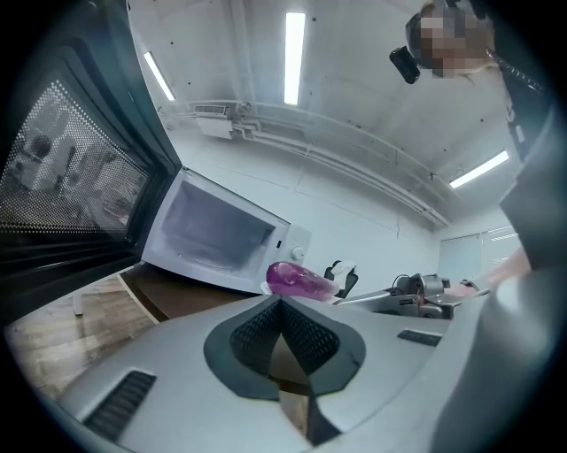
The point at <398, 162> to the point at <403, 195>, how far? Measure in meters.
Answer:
I'd say 0.73 m.
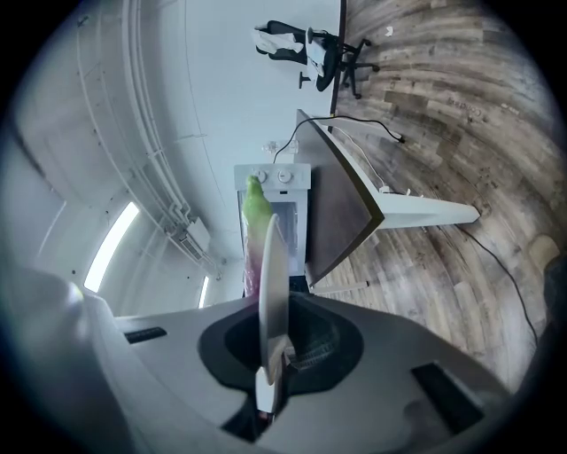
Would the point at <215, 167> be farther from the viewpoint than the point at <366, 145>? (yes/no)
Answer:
yes
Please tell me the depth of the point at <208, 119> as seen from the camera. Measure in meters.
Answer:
Close to 1.58 m.
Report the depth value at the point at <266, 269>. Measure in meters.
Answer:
0.09 m.
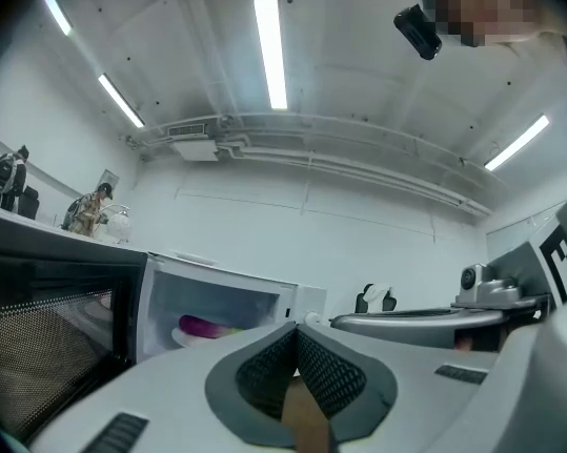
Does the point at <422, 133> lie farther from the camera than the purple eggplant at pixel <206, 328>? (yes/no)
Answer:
yes
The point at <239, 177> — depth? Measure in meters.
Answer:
Approximately 2.92 m.
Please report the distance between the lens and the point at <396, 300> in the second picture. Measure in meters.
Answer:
Close to 0.76 m.
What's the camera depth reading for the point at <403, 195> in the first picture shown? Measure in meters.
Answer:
It's about 2.09 m away.
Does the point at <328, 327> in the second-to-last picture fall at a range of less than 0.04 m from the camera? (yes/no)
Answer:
no
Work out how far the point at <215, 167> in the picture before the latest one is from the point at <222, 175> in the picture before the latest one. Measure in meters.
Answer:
About 0.19 m.
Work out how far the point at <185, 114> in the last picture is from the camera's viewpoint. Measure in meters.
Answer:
About 2.52 m.
